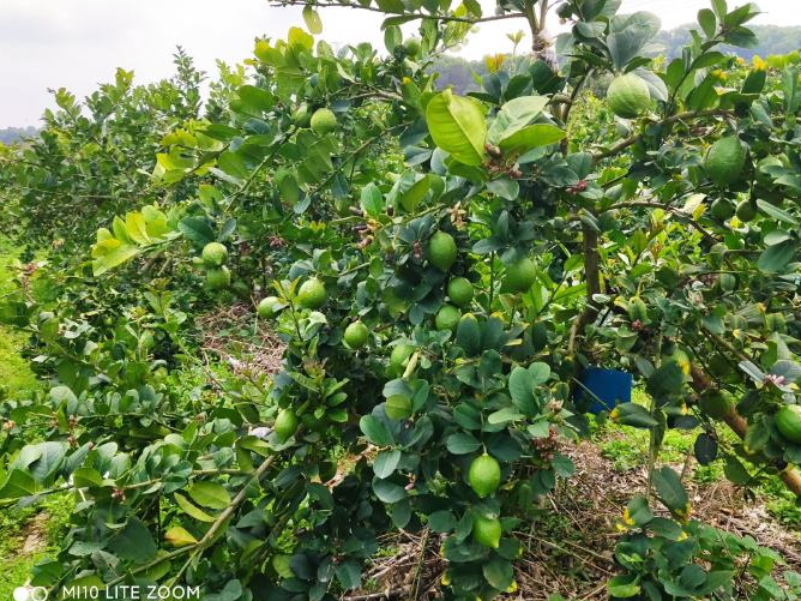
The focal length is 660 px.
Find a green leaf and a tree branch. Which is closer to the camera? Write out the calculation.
Green leaf: pixel (457, 126), depth ~ 72.0 cm
Tree branch: pixel (398, 14), depth ~ 110.7 cm
Compare the depths: 72.0 < 110.7
Closer to the camera: green leaf
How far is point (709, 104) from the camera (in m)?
0.99
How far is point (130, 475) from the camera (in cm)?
96.7
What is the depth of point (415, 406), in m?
0.93
